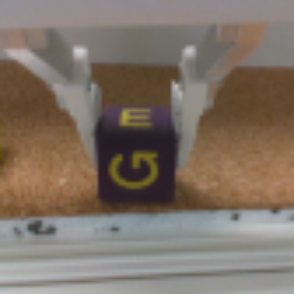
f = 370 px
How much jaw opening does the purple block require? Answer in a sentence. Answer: The breadth of the purple block is about 34 mm.
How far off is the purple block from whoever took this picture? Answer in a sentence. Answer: Seen from the camera, the purple block lies at a depth of 168 mm.
